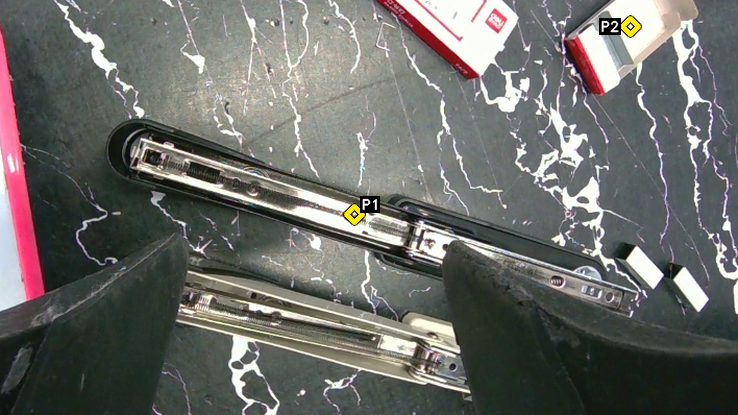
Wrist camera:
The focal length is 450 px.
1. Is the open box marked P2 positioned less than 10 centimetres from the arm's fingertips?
No.
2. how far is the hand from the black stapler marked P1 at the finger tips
About 6.3 centimetres.
